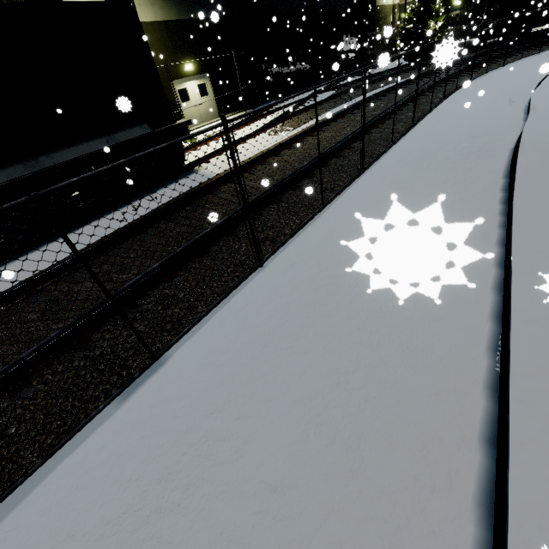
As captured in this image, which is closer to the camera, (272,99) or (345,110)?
(345,110)

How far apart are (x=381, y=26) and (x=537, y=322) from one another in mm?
44578

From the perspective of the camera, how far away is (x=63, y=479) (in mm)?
2486

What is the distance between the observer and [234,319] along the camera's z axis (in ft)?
12.0

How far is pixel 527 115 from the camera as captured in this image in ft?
29.2

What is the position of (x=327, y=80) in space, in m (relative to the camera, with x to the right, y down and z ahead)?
(4.47, -16.47, 23.27)

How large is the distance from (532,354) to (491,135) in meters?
7.75

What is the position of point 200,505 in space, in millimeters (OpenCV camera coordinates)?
(-623, 1941, 2305)

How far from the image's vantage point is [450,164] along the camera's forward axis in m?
6.80

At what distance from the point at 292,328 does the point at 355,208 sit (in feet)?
10.4

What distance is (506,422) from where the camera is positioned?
2152 mm

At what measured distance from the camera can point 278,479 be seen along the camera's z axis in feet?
7.93

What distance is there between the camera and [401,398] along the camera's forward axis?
282cm

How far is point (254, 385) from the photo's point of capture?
289 centimetres

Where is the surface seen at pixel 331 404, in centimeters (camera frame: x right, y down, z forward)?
(59, 135, 285)

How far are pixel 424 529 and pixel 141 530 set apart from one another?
2.24 metres

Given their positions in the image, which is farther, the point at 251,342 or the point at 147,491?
the point at 251,342

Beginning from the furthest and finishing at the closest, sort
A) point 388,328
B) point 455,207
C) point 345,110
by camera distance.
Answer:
point 345,110, point 455,207, point 388,328

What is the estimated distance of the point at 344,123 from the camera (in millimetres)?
10586

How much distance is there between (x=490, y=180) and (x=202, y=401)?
7273mm

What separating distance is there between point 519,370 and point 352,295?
6.10 ft

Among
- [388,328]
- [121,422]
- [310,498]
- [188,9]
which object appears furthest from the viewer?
[188,9]

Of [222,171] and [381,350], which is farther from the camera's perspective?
[222,171]
